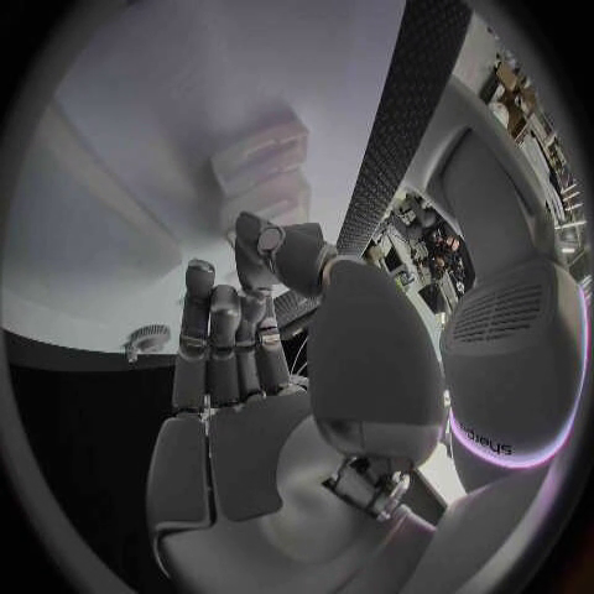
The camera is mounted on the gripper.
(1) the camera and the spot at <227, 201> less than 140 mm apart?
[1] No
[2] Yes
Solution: 2
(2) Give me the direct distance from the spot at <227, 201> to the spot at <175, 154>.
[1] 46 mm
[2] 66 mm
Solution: 1
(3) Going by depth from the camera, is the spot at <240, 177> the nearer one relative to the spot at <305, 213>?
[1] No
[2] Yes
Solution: 2
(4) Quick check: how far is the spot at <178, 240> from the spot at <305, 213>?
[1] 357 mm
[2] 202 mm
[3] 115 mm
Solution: 3
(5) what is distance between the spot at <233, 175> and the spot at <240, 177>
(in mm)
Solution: 5 mm
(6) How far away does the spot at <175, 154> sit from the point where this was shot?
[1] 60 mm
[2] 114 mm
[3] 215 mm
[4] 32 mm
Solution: 1
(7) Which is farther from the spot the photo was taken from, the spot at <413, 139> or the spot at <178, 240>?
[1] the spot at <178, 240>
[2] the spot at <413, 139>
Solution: 2
